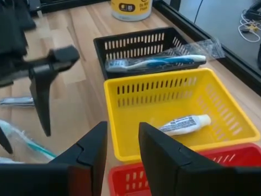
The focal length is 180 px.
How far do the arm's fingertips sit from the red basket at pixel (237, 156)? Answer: Estimated at 14.8 centimeters.
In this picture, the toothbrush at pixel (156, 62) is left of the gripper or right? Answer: Right.
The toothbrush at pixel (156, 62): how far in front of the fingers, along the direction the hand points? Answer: It's 19.6 centimeters.
